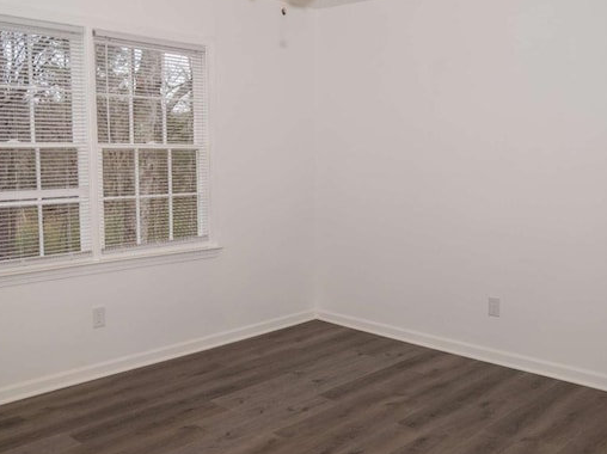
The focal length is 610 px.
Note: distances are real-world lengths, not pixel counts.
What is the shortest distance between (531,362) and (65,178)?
3.16 metres

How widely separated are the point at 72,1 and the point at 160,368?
2.35 meters

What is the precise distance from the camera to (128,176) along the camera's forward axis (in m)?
4.00

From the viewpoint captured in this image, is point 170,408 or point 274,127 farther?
point 274,127

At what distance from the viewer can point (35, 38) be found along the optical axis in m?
3.53

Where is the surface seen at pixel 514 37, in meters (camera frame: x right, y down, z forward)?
(1.36, -1.22, 3.90)

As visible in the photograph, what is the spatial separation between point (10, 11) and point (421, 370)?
325 cm

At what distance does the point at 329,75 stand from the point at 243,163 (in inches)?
42.5

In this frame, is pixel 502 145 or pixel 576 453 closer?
pixel 576 453

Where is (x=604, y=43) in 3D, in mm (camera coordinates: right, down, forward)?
(1757, -1072, 3538)

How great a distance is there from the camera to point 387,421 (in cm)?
329

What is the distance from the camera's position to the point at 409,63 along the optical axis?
4.48m

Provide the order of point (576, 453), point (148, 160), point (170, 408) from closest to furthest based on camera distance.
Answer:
point (576, 453)
point (170, 408)
point (148, 160)

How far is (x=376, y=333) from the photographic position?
4854 mm

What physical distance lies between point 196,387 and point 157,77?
2.02 m

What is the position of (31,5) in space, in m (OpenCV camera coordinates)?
(-1.52, -1.24, 3.46)

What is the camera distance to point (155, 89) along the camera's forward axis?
4.08m

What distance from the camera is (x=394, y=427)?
10.6 feet

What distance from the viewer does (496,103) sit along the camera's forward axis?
4028 millimetres

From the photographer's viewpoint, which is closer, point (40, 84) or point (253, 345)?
point (40, 84)

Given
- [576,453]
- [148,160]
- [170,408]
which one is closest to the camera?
[576,453]

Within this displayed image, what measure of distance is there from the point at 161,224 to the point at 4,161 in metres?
1.10

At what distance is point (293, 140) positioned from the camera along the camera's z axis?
498cm
